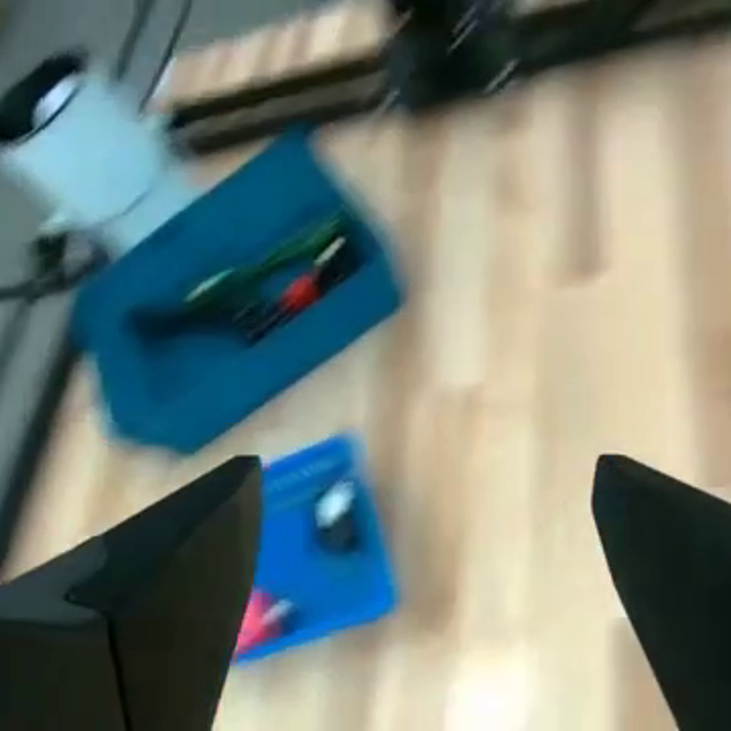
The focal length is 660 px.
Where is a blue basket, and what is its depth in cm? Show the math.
Pixel: (338, 587)
Endpoints: (272, 462), (320, 637)
Size in pixels = √((320 − 272)² + (637 − 462)²) = 181 px
True size ≈ 11.5 cm
Distance from the camera = focal length × true size / size in pixels = 660 × 11.5 / 181 = 41.9 cm
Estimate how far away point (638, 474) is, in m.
0.10
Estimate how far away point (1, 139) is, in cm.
51.4
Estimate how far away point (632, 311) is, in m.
0.44
